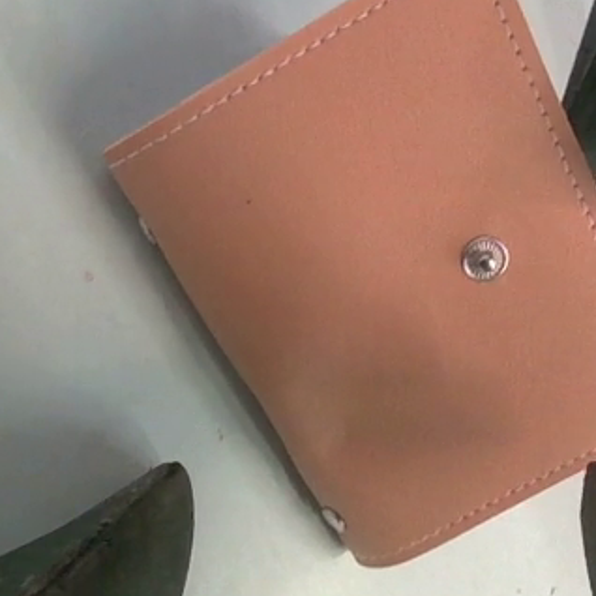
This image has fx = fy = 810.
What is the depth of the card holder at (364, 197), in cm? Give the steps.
Real span ≈ 10.2 cm
Edge pixels: (289, 37), (556, 482)
Span in the image = √((556 − 289)² + (482 − 37)²) = 519 px
Distance from the camera = focal length × real span / span in the image = 810 × 10.2 / 519 = 15.9 cm
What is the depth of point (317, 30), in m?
0.14
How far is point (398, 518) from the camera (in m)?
0.17
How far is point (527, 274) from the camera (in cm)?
15.4
